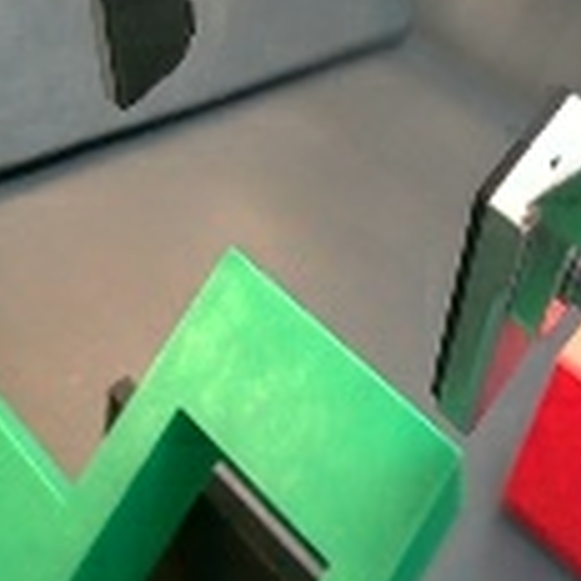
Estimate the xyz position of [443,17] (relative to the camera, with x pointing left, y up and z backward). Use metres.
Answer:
(-0.109, 0.146, -0.577)

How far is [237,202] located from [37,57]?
0.345 feet

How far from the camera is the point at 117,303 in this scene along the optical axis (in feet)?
1.008

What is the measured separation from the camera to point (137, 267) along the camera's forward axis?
0.325m

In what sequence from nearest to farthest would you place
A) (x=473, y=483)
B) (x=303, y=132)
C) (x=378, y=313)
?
(x=473, y=483)
(x=378, y=313)
(x=303, y=132)

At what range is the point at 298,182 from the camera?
0.409 m

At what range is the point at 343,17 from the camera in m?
0.533

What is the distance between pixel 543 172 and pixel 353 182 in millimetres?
321

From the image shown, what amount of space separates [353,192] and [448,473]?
0.280 metres

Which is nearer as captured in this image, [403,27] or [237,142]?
[237,142]

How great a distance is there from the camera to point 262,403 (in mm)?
158

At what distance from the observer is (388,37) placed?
1.876 feet

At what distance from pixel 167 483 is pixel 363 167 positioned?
0.290m

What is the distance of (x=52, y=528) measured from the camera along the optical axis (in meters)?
0.158

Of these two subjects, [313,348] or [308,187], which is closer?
[313,348]

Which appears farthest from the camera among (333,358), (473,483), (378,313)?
(378,313)

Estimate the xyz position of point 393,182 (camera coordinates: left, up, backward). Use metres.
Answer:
(-0.056, 0.044, -0.437)

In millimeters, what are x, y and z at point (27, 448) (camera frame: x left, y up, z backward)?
(58, -26, -170)

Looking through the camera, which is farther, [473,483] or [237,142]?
[237,142]

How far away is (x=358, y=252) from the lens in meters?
0.380

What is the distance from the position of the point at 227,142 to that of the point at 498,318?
31.6 cm

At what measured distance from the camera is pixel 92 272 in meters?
0.316

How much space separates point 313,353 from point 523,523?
0.158 m
